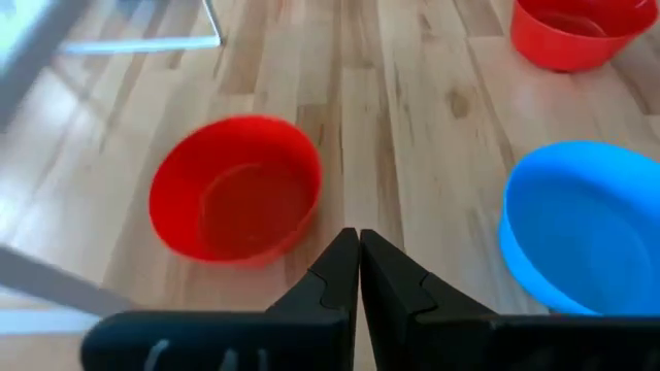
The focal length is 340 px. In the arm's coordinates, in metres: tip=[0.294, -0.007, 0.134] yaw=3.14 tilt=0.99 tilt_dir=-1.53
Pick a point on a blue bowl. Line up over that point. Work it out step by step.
Blue bowl: pixel (583, 222)
Going straight down, the gripper lands at: (363, 336)
Offset right in the picture ≈ 0.164 m
Offset up in the picture ≈ 0.072 m
Picture right, in the arm's axes = (cos(yaw), sin(yaw)) = (cos(3.14), sin(3.14)) = (-1.000, 0.002)
Picture up, in the arm's axes = (-sin(yaw), cos(yaw)) = (-0.002, -1.000)
Move = offset right × picture right + offset up × picture up = 0.164 × (-1.000, 0.002) + 0.072 × (-0.002, -1.000) = (-0.164, -0.072) m
New position = tip + move = (0.294, -0.007) + (-0.164, -0.072) = (0.130, -0.079) m
Distance to move = √((-0.164)² + (-0.072)²) = 0.179 m
Lined up to begin with (within 0.02 m)? 0.179 ≥ 0.02, so no
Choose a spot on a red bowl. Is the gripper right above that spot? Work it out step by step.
Red bowl: pixel (235, 186)
Going straight down, the gripper lands at: (363, 336)
Offset right in the picture ≈ -0.100 m
Offset up in the picture ≈ 0.117 m
Picture right, in the arm's axes = (cos(yaw), sin(yaw)) = (cos(3.14), sin(3.14)) = (-1.000, 0.002)
Picture up, in the arm's axes = (-sin(yaw), cos(yaw)) = (-0.002, -1.000)
Move = offset right × picture right + offset up × picture up = -0.100 × (-1.000, 0.002) + 0.117 × (-0.002, -1.000) = (0.100, -0.117) m
New position = tip + move = (0.294, -0.007) + (0.100, -0.117) = (0.394, -0.124) m
Distance to move = √(0.100² + (-0.117)²) = 0.154 m
Lined up (within 0.02 m)? 0.154 ≥ 0.02, so no
